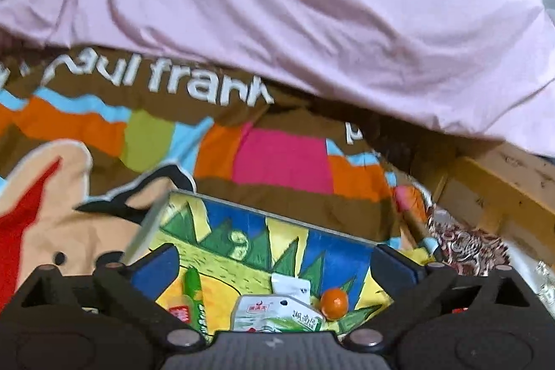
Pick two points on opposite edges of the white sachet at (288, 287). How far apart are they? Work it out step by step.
Real size ≈ 4.3 cm
Edge pixels: (271, 283), (310, 293)
Apparent size = √((310 - 271)² + (293 - 283)²) = 40 px
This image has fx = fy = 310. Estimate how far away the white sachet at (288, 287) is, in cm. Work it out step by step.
Distance = focal length × real size / apparent size = 310 × 4.3 / 40 = 33.3 cm
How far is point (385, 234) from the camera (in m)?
0.430
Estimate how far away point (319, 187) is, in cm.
43.4
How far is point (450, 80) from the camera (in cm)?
51.6
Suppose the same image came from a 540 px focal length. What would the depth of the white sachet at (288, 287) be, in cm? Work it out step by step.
Distance = focal length × real size / apparent size = 540 × 4.3 / 40 = 58.0 cm
